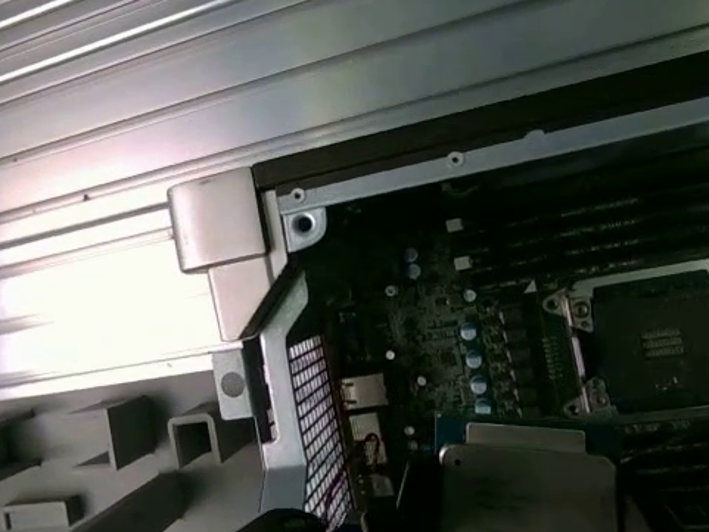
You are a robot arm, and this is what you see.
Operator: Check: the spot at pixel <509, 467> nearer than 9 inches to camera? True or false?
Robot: true
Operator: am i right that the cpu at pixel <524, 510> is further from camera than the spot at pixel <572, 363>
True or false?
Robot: false
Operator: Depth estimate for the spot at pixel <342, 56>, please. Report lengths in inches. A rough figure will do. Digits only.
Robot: 13
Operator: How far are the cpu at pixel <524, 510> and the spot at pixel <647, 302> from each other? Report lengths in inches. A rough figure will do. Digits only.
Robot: 7
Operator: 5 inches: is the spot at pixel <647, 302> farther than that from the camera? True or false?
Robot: true
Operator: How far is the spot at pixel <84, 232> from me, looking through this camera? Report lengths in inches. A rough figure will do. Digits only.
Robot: 14
